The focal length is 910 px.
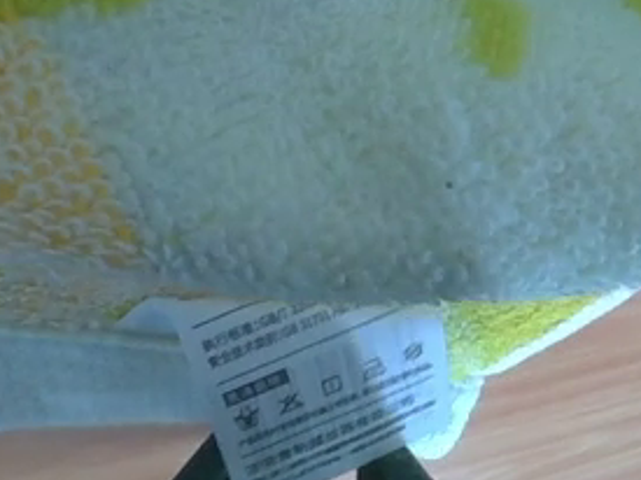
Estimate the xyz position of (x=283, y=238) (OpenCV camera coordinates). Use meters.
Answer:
(-0.003, 0.000, 0.074)

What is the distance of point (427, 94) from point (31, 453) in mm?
93

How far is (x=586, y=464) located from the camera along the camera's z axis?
0.231m

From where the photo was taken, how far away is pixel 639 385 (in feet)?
0.634

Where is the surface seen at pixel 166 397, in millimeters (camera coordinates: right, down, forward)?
(-21, 22, 123)

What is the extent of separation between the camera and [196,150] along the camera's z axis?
72 mm

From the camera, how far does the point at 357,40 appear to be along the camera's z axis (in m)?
0.075

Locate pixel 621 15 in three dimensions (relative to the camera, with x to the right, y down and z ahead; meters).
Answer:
(0.026, -0.019, 0.081)

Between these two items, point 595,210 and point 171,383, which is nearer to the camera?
point 595,210

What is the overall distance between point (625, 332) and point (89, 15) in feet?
0.420

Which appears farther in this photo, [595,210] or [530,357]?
[530,357]

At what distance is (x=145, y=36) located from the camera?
2.76 inches

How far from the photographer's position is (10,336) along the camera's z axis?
0.105 meters

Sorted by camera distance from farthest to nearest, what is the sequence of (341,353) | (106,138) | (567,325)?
1. (567,325)
2. (341,353)
3. (106,138)

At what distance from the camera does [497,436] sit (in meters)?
0.194

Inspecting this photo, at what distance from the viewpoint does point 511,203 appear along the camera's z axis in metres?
0.076

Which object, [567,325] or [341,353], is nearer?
[341,353]

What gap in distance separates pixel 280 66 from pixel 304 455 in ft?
0.201

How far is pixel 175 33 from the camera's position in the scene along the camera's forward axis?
2.79 inches

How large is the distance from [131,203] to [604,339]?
119 mm

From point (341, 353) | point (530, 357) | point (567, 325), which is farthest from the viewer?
point (530, 357)
